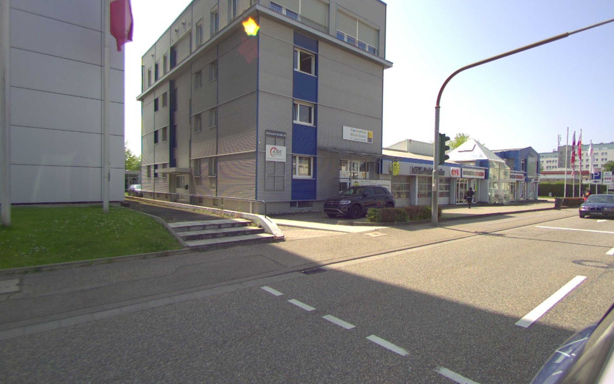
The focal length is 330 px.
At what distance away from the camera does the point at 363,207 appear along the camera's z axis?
619 inches

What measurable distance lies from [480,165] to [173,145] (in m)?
29.3

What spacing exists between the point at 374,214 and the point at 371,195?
4051mm

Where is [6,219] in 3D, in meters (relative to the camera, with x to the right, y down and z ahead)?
(-6.57, 0.58, 7.06)

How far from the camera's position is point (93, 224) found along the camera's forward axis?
729 centimetres

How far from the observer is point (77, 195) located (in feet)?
37.4

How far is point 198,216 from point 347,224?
534cm

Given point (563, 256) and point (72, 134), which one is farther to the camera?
point (72, 134)

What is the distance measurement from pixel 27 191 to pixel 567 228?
19.5 metres

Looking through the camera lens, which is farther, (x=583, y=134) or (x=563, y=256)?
(x=583, y=134)

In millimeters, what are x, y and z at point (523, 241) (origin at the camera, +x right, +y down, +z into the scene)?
(6325, 1385, 9582)

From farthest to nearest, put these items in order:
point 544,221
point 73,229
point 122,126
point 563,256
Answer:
point 544,221
point 122,126
point 563,256
point 73,229

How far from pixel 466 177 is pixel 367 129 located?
1602 cm

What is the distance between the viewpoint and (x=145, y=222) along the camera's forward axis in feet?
25.7

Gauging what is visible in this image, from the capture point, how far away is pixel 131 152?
54.3 m

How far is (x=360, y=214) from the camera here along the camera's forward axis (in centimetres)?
1551

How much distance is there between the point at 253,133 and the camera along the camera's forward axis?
1659 centimetres

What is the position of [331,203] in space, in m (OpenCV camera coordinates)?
(1.16, 0.52, 15.65)

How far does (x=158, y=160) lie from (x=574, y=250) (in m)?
29.1

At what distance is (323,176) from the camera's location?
19463 millimetres

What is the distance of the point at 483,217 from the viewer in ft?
52.3

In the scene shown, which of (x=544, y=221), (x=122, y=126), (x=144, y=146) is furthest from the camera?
(x=144, y=146)

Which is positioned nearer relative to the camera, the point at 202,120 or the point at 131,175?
the point at 202,120
